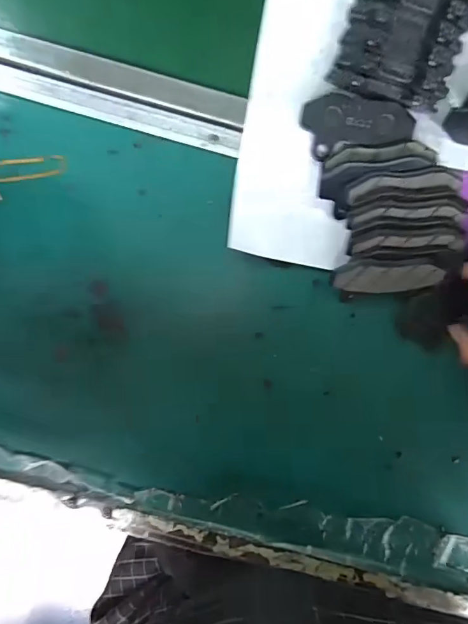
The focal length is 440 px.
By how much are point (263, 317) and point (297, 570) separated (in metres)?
0.190

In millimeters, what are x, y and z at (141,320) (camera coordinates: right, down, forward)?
(-67, 7, 312)

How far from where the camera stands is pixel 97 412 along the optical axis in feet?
1.014

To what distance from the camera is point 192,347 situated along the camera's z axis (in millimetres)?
316

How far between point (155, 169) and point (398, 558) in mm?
335

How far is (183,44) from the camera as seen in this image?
31.3 cm

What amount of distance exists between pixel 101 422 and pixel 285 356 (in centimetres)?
14.2

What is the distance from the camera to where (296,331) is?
316 millimetres

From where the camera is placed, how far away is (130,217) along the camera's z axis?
0.999ft

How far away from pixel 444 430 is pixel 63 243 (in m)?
0.305

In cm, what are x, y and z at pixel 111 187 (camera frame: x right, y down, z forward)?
(-8.5, -8.6, 30.3)

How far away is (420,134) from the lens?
12.24 inches

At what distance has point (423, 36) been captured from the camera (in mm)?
287

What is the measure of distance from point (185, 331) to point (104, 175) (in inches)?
4.78

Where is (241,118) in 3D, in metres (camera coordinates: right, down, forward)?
(0.005, -0.130, 0.302)

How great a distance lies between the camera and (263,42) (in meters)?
0.308

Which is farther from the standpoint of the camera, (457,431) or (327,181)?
(457,431)

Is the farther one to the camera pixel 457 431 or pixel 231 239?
pixel 457 431

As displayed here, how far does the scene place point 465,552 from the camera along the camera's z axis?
332 millimetres

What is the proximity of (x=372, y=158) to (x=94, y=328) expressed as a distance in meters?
0.221
